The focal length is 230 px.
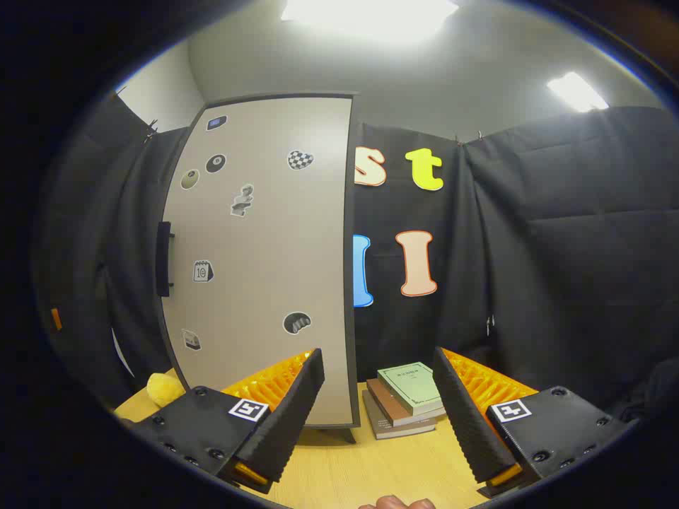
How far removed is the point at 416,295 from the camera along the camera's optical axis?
955mm

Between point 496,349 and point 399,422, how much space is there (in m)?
0.515

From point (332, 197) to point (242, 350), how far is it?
1.156 ft

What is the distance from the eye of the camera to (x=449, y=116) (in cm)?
102.5

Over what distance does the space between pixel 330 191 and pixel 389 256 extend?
65.6 cm

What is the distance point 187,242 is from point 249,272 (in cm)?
14.4

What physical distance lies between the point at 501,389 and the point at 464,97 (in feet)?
5.311

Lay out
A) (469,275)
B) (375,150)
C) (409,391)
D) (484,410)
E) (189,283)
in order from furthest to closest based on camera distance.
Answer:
1. (375,150)
2. (469,275)
3. (409,391)
4. (189,283)
5. (484,410)

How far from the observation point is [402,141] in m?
1.104

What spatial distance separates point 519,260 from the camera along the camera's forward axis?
64.0 centimetres

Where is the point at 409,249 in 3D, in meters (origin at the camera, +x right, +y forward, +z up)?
(0.318, 0.987, 0.024)

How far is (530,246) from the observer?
603mm

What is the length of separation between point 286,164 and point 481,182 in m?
0.891

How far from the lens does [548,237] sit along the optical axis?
539 mm

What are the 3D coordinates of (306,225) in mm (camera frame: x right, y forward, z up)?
(-57, 378, 56)

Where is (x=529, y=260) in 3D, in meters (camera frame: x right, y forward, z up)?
(0.678, 0.603, -0.021)

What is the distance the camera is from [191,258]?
0.350 m

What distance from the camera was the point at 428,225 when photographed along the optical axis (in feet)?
3.342

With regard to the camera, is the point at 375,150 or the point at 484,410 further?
the point at 375,150

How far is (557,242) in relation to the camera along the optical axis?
1.652ft

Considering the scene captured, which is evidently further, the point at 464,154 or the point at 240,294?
the point at 464,154

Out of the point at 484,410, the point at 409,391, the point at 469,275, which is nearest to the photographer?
the point at 484,410
